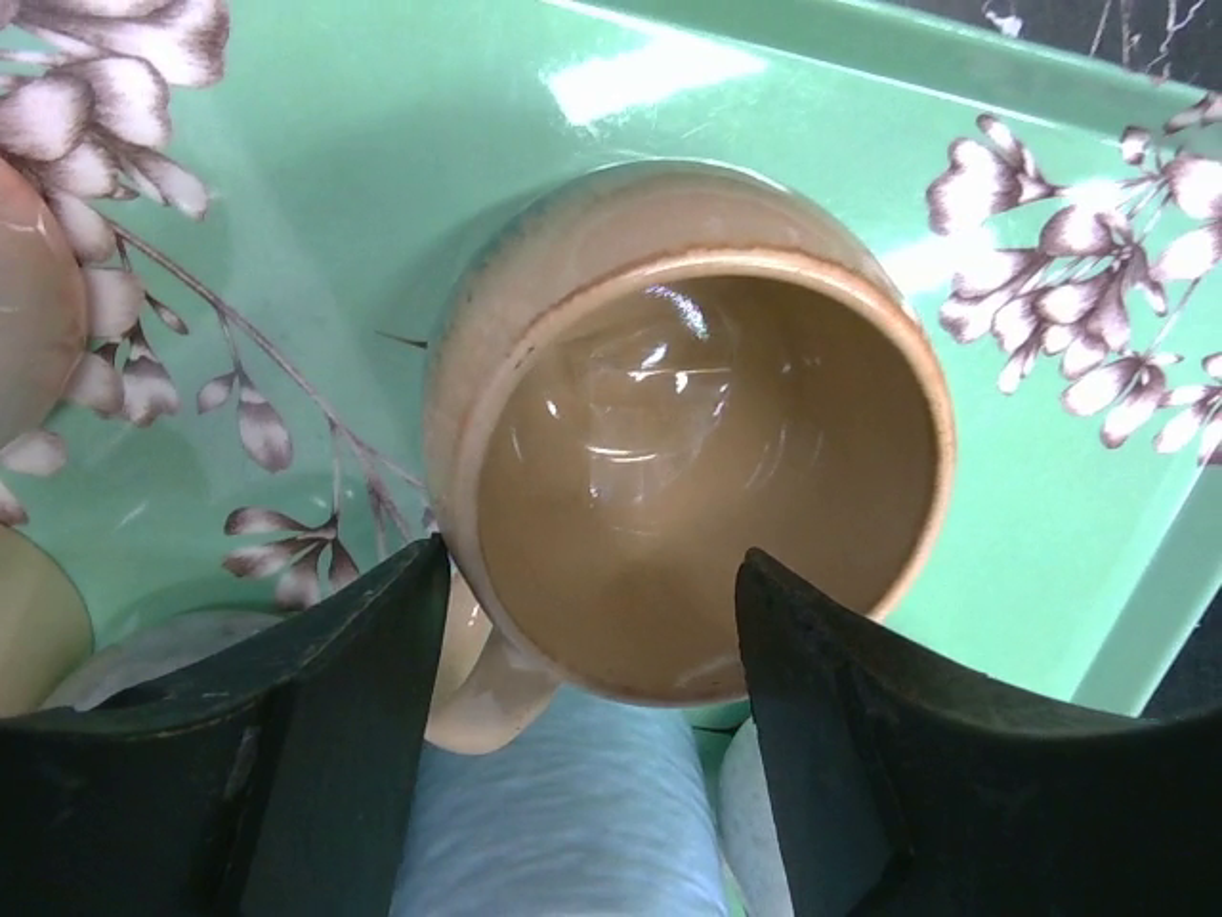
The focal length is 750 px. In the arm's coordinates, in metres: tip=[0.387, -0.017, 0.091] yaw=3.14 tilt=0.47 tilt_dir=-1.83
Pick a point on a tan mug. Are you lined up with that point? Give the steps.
Tan mug: at (684, 377)
Going straight down, the gripper lands at: (576, 504)
Error right in the image: about 0.027 m
Error up in the image: about 0.024 m
Image right, in the arm's axes = (cos(yaw), sin(yaw)) = (cos(3.14), sin(3.14)) = (-1.000, 0.002)
Image up, in the arm's axes = (-sin(yaw), cos(yaw)) = (-0.002, -1.000)
Move = error right * image right + error up * image up = 0.027 * (-1.000, 0.002) + 0.024 * (-0.002, -1.000) = (-0.027, -0.024) m
Goal = tip + move = (0.387, -0.017) + (-0.027, -0.024) = (0.360, -0.041) m
Distance to move = sqrt((-0.027)^2 + (-0.024)^2) = 0.036 m
Lined up (within 0.02 m)? 0.036 >= 0.02, so no
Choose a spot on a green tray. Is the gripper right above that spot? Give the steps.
Green tray: at (358, 128)
Going straight down, the gripper lands at: (576, 504)
Error right in the image: about -0.046 m
Error up in the image: about 0.079 m
Image right, in the arm's axes = (cos(yaw), sin(yaw)) = (cos(3.14), sin(3.14)) = (-1.000, 0.002)
Image up, in the arm's axes = (-sin(yaw), cos(yaw)) = (-0.002, -1.000)
Move = error right * image right + error up * image up = -0.046 * (-1.000, 0.002) + 0.079 * (-0.002, -1.000) = (0.046, -0.079) m
Goal = tip + move = (0.387, -0.017) + (0.046, -0.079) = (0.433, -0.096) m
Distance to move = sqrt(0.046^2 + (-0.079)^2) = 0.091 m
Lined up (within 0.02 m)? 0.091 >= 0.02, so no
